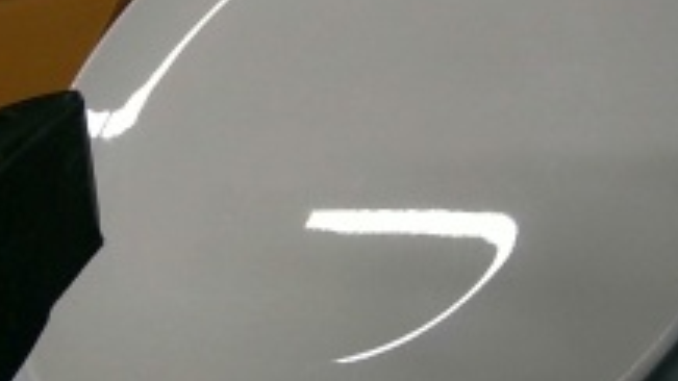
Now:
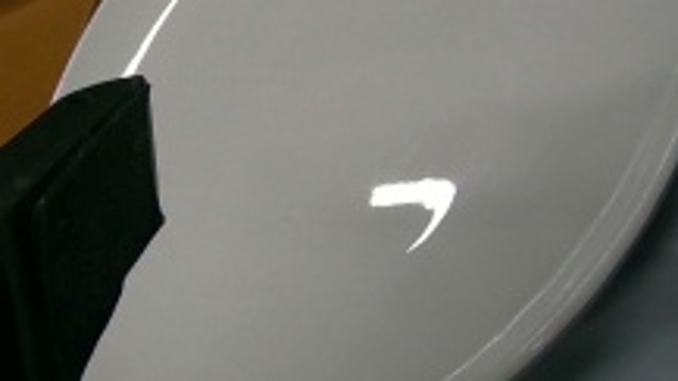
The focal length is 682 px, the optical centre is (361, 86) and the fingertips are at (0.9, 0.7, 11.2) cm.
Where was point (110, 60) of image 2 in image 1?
[130, 67]
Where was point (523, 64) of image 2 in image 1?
[561, 131]
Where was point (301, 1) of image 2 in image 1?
[335, 39]
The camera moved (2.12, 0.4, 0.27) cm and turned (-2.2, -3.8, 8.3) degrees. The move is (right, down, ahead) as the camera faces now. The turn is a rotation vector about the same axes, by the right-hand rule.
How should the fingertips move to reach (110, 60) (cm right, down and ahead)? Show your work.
In image 1: (130, 67)
Lens distortion: small
With the camera's turn undone = (130, 67) rotated by (2.2, 3.8, -8.3) degrees = (177, 71)
Disparity in x = 177 - 110 = 67 px
Pixels from centre = 177 - 361 = -184 px
Depth = (focal length * move right - pixels from centre * move ahead) / disparity = (682 * 2.12 - (-184) * 0.27) / 67 = (1445.84 - (-49.68)) / 67 = 1495.52 / 67 = 22.3 cm
Right of the camera = (x - centre x) * depth / focal length = (110 - 361) * 22.3 / 682 = -8.2 cm
Down from the camera = (y - centre y) * depth / focal length = (60 - 86) * 22.3 / 682 = -0.9 cm
From the fingertips = (right, down, depth) - fingertips = (-8.2, -0.9, 22.3) - (0.9, 0.7, 11.2) = (-9.1, -1.6, 11.1) cm
Between the fingers? no
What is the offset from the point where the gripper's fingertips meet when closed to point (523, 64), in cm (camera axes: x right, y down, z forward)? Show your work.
In image 1: (561, 131)
Lens distortion: small
With the camera's turn undone = (561, 131) rotated by (2.2, 3.8, -8.3) degrees = (613, 72)
Disparity in x = 613 - 523 = 90 px
Pixels from centre = 613 - 361 = 252 px
Depth = (focal length * move right - pixels from centre * move ahead) / disparity = (682 * 2.12 - 252 * 0.27) / 90 = (1445.84 - 68.04) / 90 = 1377.8 / 90 = 15.3 cm
Right of the camera = (x - centre x) * depth / focal length = (523 - 361) * 15.3 / 682 = 3.6 cm
Down from the camera = (y - centre y) * depth / focal length = (64 - 86) * 15.3 / 682 = -0.5 cm
From the fingertips = (right, down, depth) - fingertips = (3.6, -0.5, 15.3) - (0.9, 0.7, 11.2) = (2.7, -1.2, 4.1) cm
Between the fingers? no
